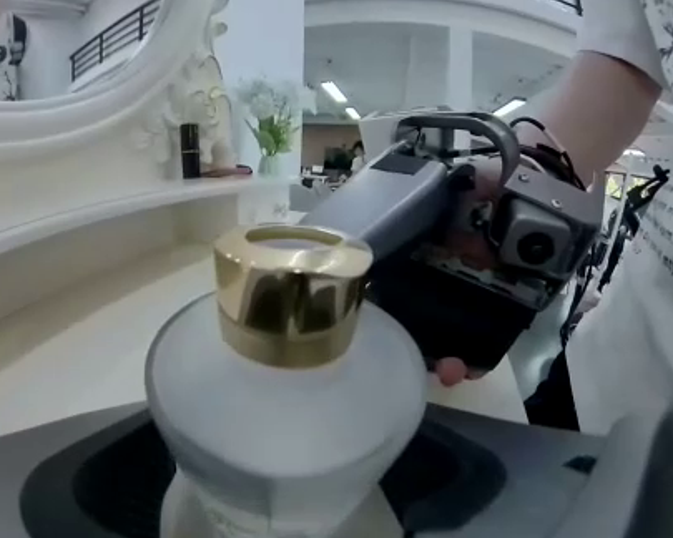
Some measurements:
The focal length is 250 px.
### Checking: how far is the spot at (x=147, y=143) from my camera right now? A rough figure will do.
roughly 236 millimeters

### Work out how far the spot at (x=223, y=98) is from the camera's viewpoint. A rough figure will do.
roughly 343 millimeters

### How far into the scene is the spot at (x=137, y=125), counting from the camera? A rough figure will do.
roughly 211 millimeters

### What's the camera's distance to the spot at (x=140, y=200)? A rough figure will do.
roughly 148 millimeters

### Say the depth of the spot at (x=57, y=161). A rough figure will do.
roughly 133 millimeters

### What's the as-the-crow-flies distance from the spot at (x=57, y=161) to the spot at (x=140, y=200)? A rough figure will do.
roughly 119 millimeters

